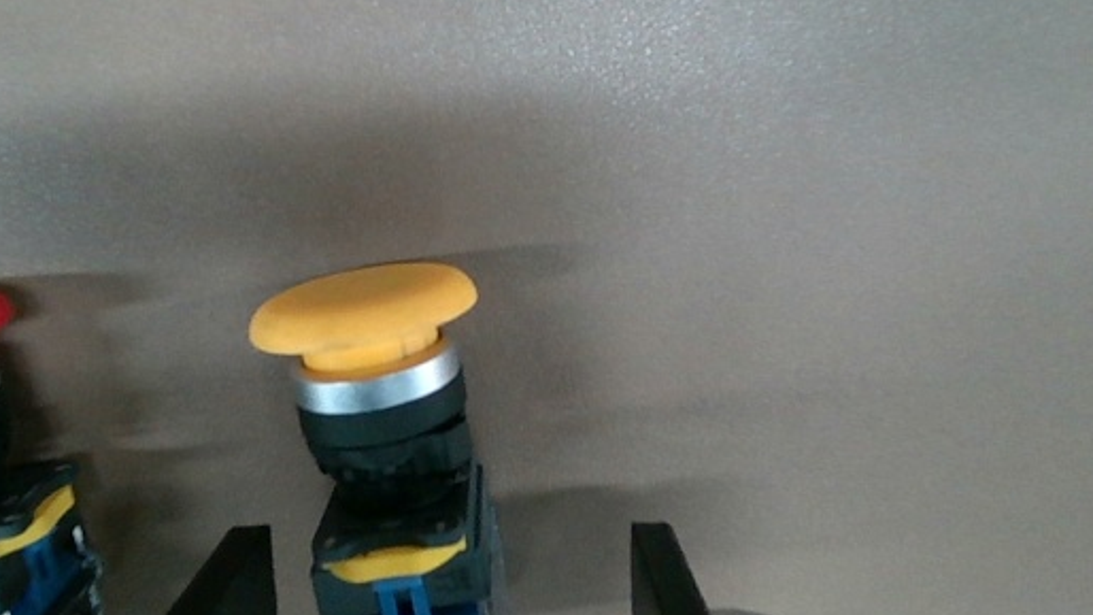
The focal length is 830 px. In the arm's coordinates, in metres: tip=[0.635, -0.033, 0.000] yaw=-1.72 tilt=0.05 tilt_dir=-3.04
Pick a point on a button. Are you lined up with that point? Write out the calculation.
Button: pixel (379, 445)
Going straight down, the gripper lands at: (450, 556)
Offset right in the picture ≈ -0.010 m
Offset up in the picture ≈ 0.029 m
Picture right, in the arm's axes = (cos(yaw), sin(yaw)) = (cos(-1.72), sin(-1.72)) = (-0.149, -0.989)
Picture up, in the arm's axes = (-sin(yaw), cos(yaw)) = (0.989, -0.149)
Move = offset right × picture right + offset up × picture up = -0.010 × (-0.149, -0.989) + 0.029 × (0.989, -0.149) = (0.030, 0.006) m
Target = tip + move = (0.635, -0.033) + (0.030, 0.006) = (0.665, -0.027) m
Distance to move = √(0.030² + 0.006²) = 0.031 m
Lined up (within 0.02 m)? 0.031 ≥ 0.02, so no
